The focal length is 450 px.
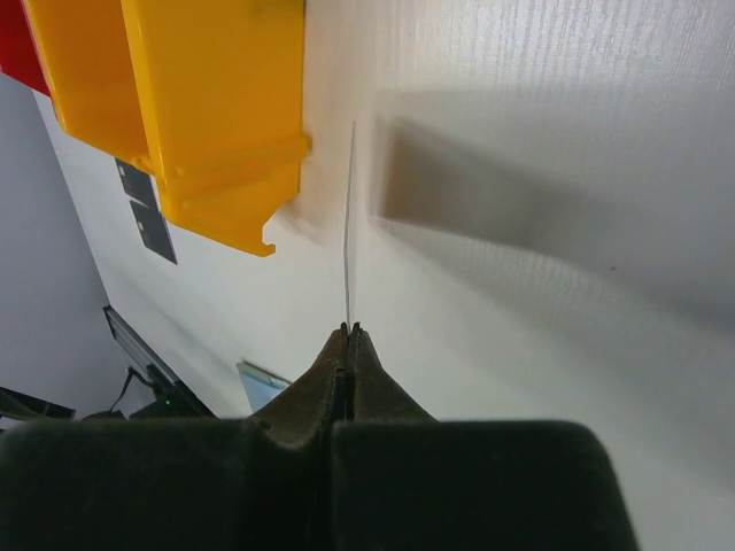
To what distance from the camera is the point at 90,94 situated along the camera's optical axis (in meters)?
0.240

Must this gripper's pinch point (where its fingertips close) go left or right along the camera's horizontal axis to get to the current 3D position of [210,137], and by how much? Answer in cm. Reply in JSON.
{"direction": "left", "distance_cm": 5.9}

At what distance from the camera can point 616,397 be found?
0.527ft

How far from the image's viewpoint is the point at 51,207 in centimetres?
71.1

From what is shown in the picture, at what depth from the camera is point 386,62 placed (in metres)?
0.176

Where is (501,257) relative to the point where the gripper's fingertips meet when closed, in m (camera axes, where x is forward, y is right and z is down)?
(0.024, 0.056, -0.027)

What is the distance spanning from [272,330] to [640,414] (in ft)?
0.829

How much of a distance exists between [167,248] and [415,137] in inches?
13.64

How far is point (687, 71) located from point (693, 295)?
62mm

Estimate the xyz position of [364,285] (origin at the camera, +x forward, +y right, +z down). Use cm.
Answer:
(24.1, -0.3, 0.4)

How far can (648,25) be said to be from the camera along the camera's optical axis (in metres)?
0.114

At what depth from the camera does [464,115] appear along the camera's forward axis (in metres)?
0.161

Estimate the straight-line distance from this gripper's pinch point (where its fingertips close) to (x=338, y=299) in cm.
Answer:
11.6

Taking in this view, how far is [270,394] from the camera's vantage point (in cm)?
37.3

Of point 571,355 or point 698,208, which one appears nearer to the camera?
point 698,208

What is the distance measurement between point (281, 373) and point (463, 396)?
187 mm

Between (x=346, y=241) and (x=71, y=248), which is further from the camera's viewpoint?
(x=71, y=248)

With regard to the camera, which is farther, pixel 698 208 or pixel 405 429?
pixel 698 208

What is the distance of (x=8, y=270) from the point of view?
700mm

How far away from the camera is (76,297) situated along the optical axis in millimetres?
786

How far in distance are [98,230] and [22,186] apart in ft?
0.545

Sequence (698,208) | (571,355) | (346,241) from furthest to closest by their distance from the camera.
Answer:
1. (346,241)
2. (571,355)
3. (698,208)

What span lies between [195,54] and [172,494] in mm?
172

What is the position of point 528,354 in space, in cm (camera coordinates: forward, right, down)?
(18.1, 6.4, 3.1)

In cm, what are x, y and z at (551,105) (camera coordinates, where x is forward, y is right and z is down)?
(13.8, 5.6, -5.3)

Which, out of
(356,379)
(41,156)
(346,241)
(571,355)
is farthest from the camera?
(41,156)

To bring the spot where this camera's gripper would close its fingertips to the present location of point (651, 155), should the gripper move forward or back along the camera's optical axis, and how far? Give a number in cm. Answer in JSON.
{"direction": "back", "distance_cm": 2.5}
